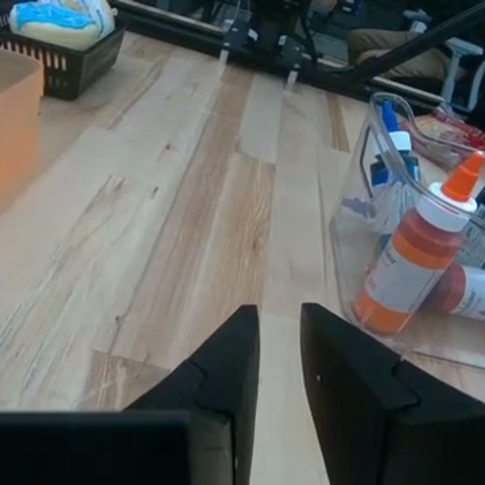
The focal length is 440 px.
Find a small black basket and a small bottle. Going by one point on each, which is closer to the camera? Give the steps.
Small black basket: at (74, 68), depth ~ 40.5 cm
Small bottle: at (425, 243), depth ~ 24.3 cm
Compare the depths: 24.3 < 40.5
Closer to the camera: small bottle
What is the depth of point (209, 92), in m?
0.539
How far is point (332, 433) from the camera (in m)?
0.081
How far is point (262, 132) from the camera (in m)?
0.486
